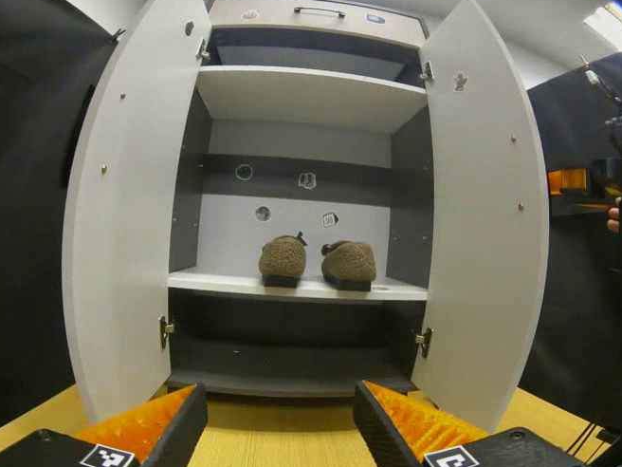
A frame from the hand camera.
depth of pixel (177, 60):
40.7 centimeters
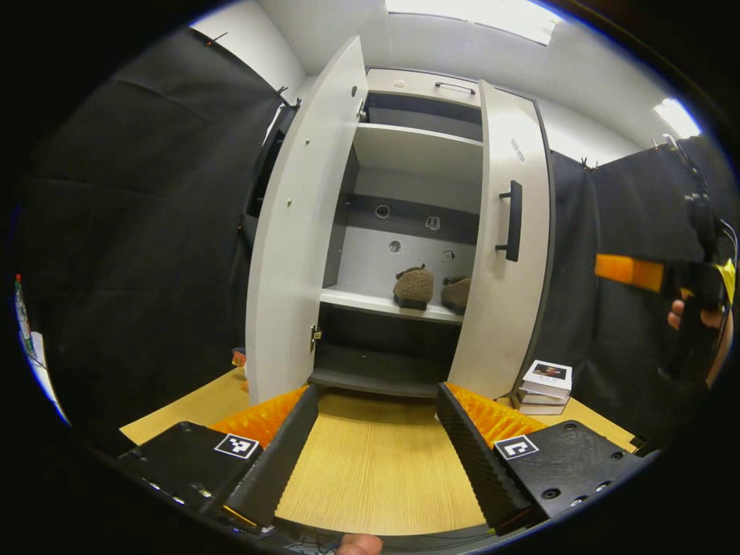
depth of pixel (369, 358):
66.6 centimeters
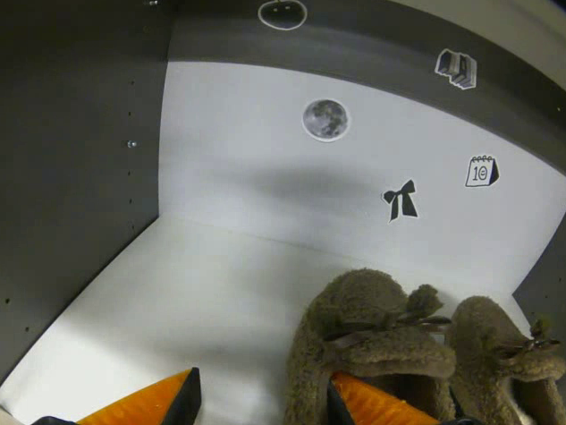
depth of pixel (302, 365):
11.6 centimeters
